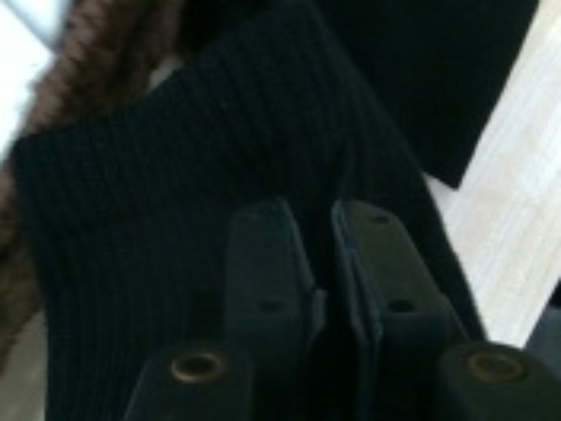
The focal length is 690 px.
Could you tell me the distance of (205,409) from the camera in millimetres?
65

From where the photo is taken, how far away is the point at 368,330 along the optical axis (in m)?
0.086

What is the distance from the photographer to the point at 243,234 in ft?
0.342

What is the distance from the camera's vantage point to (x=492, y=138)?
0.276 m

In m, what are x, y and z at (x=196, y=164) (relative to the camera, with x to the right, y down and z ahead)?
(-0.019, -0.010, 0.153)

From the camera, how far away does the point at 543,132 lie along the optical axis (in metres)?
0.280

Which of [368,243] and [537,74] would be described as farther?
[537,74]

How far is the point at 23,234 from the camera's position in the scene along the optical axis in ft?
0.474

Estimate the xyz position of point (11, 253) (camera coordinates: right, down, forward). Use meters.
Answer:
(-0.061, 0.010, 0.151)

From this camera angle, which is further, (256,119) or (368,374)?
(256,119)

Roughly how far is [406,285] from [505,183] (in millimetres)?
205

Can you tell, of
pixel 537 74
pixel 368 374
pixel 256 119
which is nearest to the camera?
pixel 368 374

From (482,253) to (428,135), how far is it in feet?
0.188

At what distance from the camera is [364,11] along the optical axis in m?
0.245

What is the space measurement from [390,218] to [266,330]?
39 millimetres

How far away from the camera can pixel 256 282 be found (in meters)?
0.088

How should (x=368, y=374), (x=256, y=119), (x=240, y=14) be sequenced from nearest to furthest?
(x=368, y=374) < (x=256, y=119) < (x=240, y=14)

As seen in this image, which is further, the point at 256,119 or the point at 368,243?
the point at 256,119

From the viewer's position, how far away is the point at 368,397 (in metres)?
0.083

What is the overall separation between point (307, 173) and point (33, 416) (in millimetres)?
161

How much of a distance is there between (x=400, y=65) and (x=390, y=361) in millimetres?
183

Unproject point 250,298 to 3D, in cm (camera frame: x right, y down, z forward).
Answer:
(-0.4, 1.1, 8.4)

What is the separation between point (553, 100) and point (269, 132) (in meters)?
0.171
